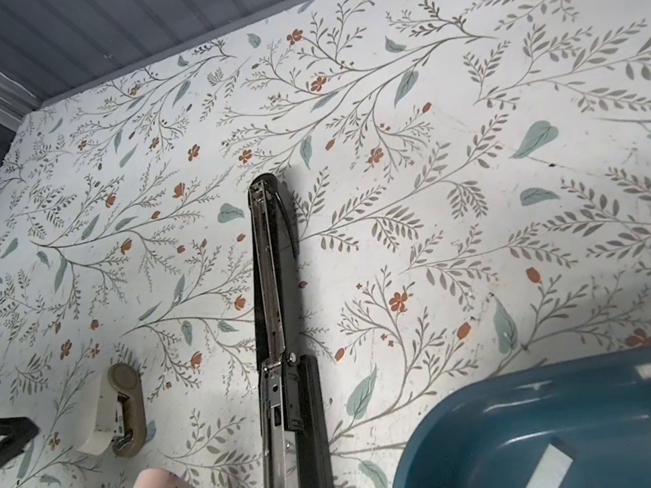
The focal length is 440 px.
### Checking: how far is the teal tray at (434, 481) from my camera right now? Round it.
Somewhere near 19 cm.

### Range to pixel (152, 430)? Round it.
That's 36 cm.

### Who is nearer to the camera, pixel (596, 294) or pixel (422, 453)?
It looks like pixel (422, 453) is nearer.

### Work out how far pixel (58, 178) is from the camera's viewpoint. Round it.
The camera is 60 cm from pixel (58, 178).

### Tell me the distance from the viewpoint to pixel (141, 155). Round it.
About 52 cm from the camera.

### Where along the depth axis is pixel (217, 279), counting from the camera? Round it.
Somewhere near 38 cm.

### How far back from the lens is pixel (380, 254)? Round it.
30 cm or so.

